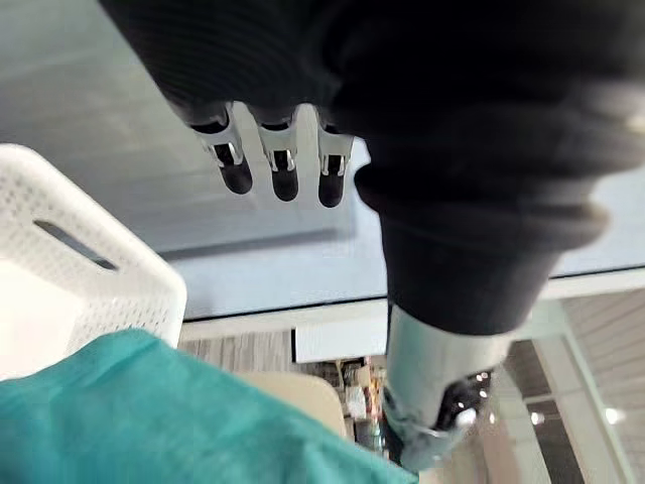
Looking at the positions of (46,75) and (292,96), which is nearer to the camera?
(292,96)

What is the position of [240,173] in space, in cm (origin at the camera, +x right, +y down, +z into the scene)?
(-4.3, -3.7, 14.8)

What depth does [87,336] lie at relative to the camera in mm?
337

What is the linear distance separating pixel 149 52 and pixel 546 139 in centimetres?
6.8

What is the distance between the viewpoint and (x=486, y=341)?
0.212 ft

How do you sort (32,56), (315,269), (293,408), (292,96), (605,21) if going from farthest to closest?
(315,269), (32,56), (293,408), (292,96), (605,21)

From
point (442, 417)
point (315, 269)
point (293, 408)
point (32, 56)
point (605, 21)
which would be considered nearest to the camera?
point (605, 21)

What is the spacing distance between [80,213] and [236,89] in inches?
9.95

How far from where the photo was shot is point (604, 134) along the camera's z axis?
4.3cm

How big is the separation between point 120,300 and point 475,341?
39.3 centimetres

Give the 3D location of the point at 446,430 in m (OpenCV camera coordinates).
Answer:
(0.031, 0.047, 0.081)

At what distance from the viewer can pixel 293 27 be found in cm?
4.3

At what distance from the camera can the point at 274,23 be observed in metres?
0.044

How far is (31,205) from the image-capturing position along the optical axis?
224mm

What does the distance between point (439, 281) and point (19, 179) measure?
0.277m

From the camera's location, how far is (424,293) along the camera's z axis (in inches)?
2.51

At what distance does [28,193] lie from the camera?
0.704ft

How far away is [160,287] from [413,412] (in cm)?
33.8

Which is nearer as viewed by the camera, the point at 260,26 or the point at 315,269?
the point at 260,26

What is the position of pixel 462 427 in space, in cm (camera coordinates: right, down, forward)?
(3.6, 4.7, 8.2)

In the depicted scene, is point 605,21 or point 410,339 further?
point 410,339

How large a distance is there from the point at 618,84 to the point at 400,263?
0.041 m

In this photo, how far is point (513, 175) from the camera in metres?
0.049
